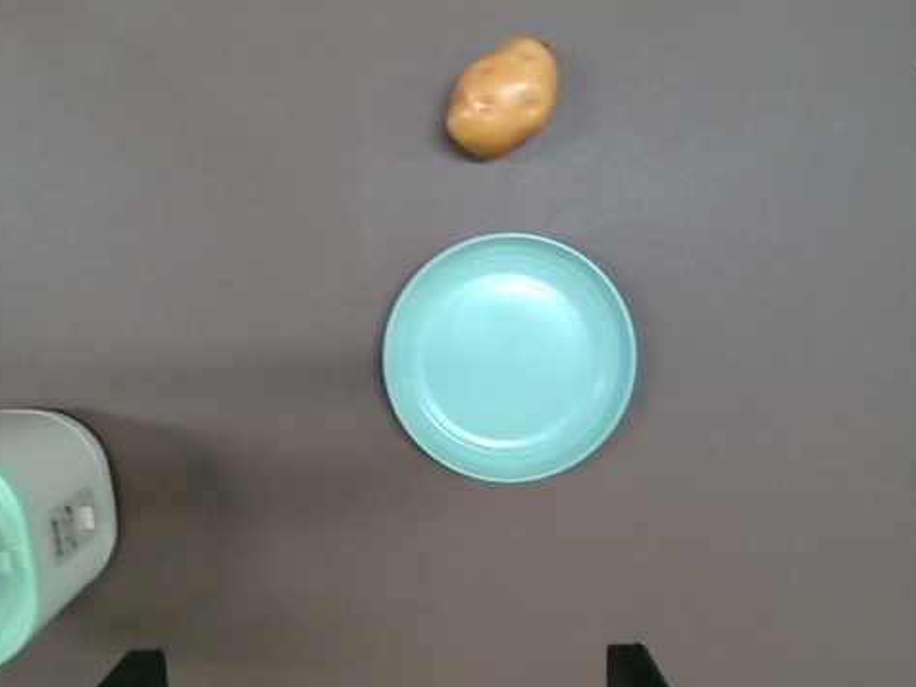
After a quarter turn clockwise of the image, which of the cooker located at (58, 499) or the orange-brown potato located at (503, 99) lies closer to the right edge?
the orange-brown potato
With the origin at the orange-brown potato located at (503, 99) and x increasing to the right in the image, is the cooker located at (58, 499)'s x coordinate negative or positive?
negative
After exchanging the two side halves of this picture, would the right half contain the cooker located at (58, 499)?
yes
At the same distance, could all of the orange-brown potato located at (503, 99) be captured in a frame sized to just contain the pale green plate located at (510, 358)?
yes
